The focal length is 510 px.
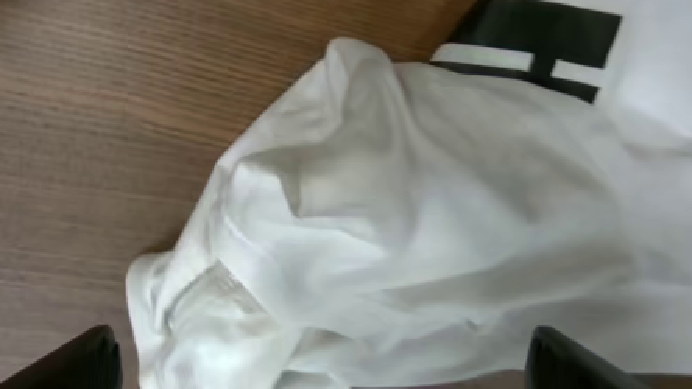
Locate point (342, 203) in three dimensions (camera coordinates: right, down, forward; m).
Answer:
(-0.002, 0.003, 0.176)

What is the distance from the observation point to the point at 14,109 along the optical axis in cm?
19.3

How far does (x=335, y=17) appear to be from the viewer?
0.205 m

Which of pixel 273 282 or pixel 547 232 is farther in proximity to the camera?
pixel 547 232

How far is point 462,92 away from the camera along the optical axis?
198 millimetres

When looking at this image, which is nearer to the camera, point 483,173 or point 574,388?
point 574,388

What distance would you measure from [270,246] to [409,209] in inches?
2.02

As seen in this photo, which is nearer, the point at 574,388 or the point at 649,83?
the point at 574,388

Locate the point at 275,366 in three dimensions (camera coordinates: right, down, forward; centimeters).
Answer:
(-2.8, 6.7, 20.0)

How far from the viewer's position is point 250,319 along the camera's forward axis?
0.194m

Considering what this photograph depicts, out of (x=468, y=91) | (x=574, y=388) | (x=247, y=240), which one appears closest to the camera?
(x=574, y=388)

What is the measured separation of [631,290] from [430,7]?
161 millimetres

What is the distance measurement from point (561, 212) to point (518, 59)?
64 mm

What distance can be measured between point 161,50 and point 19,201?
0.086 metres

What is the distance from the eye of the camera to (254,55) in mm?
204

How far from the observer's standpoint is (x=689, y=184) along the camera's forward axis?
231mm

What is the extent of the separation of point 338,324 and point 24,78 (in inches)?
6.17

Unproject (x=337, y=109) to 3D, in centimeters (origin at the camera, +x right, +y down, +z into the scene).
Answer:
(-0.3, -3.2, 18.7)

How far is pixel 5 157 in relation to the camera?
7.76 inches

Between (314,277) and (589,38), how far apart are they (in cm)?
14.7

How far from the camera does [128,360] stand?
226 mm

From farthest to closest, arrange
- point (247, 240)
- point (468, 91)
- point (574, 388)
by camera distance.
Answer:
point (468, 91), point (247, 240), point (574, 388)

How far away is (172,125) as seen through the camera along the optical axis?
20.5 cm
